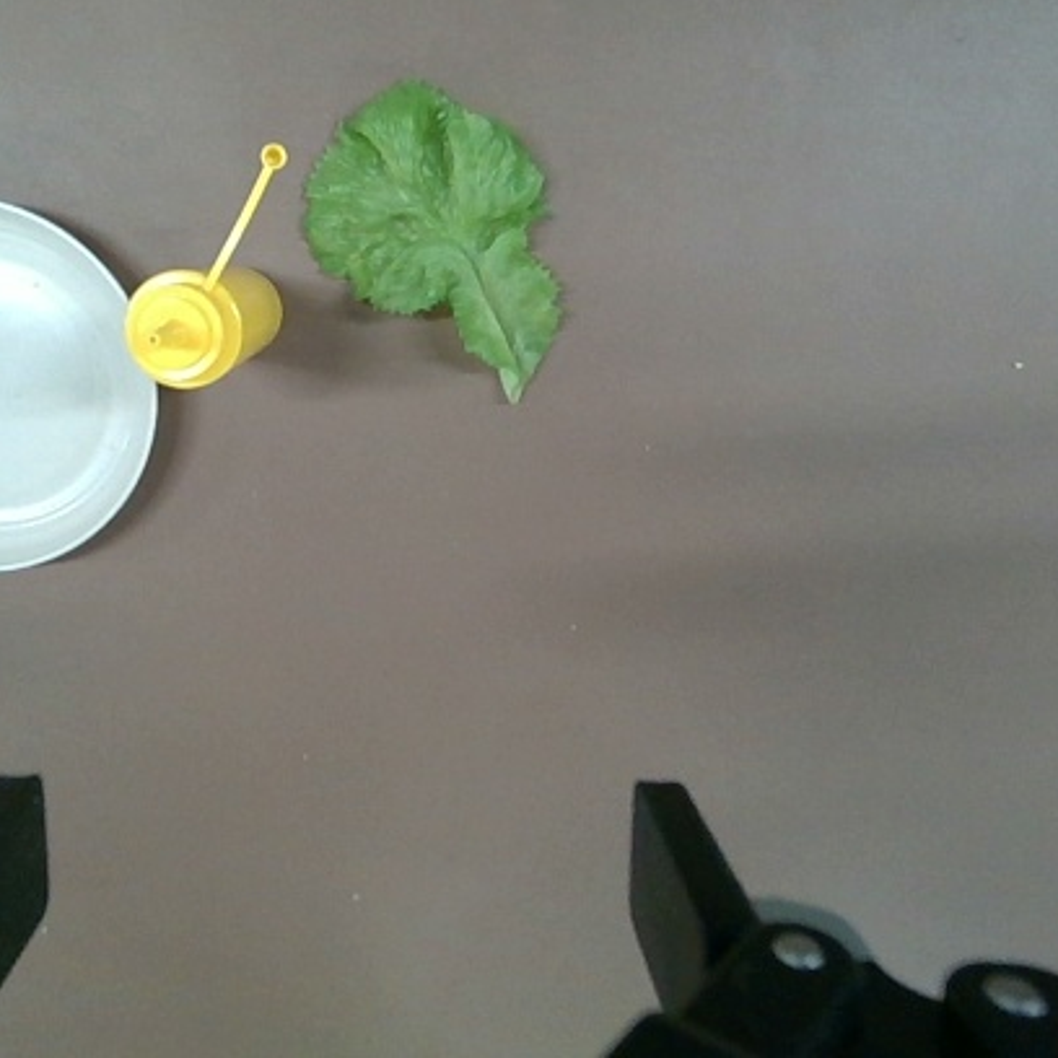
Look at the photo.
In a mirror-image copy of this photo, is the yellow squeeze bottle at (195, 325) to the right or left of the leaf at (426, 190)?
right
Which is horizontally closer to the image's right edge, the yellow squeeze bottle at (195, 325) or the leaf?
the leaf
